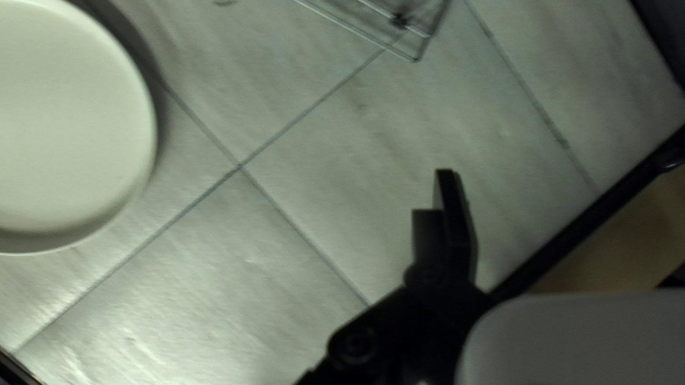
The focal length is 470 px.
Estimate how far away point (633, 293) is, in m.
0.08
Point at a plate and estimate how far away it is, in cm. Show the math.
Pixel: (68, 112)
Edges: (69, 3), (69, 246)
Span in the image = 246 - 3 = 243 px
Physical span: about 23.3 cm
Depth = focal length * physical span / span in the image = 470 * 23.3 / 243 = 45.1 cm
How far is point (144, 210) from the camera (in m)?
0.50
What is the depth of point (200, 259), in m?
0.52
